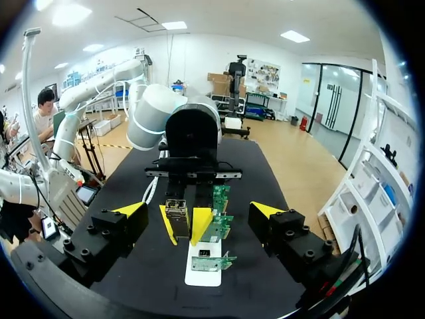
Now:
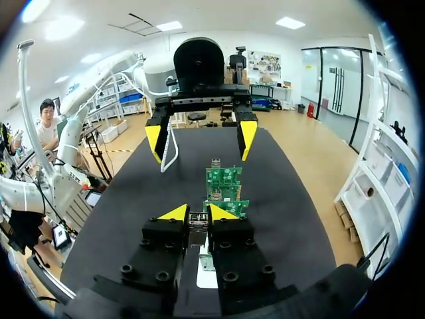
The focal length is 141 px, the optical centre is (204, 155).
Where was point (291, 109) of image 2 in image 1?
[284, 121]
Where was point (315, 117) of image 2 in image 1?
[307, 131]
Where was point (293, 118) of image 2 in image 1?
[285, 129]
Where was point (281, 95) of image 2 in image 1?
[276, 105]
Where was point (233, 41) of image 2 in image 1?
[235, 48]
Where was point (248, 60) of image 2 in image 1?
[247, 68]
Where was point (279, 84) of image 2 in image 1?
[275, 95]
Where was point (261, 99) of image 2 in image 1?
[255, 107]
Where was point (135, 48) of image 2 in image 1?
[138, 43]
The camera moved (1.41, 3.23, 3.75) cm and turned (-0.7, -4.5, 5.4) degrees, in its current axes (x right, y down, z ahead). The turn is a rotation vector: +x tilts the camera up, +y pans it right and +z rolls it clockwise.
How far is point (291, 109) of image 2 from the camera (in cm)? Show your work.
Same point in image 1: (284, 121)
Lens distortion: too large to triangulate
Depth by eye ≈ 375.1 cm
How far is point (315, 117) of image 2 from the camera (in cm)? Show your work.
Same point in image 1: (307, 131)
Lens distortion: too large to triangulate
Depth by eye ≈ 316.6 cm
